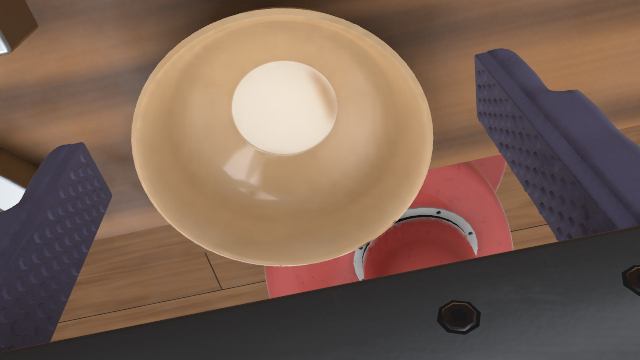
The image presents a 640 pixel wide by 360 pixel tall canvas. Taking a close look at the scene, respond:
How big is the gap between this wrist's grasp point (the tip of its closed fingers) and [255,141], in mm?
115

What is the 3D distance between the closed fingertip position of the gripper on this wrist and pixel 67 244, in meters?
0.064

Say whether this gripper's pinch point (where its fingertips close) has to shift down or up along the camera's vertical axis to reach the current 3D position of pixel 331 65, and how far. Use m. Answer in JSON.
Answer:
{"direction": "up", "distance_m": 0.037}

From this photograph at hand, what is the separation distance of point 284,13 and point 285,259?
0.389 feet

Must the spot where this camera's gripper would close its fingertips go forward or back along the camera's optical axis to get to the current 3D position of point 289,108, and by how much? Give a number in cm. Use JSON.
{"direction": "forward", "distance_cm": 10.4}

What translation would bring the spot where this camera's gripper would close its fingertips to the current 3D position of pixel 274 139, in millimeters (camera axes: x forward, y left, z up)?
(113, 12, 6)

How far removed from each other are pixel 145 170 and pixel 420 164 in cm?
11.6

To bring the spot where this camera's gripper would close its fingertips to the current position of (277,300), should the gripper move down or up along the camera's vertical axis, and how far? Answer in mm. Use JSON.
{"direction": "down", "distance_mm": 30}

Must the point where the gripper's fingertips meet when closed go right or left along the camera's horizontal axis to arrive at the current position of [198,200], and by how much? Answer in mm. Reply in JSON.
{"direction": "left", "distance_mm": 47}

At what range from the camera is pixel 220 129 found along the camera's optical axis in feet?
0.839

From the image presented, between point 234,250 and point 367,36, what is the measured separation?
0.387 ft

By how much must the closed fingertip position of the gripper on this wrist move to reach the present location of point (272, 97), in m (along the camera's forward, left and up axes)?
(0.100, 0.012, 0.025)

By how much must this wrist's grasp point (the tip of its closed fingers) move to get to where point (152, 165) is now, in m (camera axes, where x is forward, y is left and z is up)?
(0.073, 0.060, -0.009)

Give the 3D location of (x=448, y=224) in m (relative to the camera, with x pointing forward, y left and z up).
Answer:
(0.663, -0.161, -0.056)

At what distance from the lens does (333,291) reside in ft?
0.218

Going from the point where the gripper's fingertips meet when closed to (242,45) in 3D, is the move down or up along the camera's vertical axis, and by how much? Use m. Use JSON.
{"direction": "up", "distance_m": 0.044}

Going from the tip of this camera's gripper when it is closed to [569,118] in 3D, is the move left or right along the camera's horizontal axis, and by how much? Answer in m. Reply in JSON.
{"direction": "right", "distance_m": 0.061}

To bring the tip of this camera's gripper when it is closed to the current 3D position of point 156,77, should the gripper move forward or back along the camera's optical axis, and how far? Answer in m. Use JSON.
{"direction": "forward", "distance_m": 0.044}

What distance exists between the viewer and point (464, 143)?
28.2cm

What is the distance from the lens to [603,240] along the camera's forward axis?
64 mm
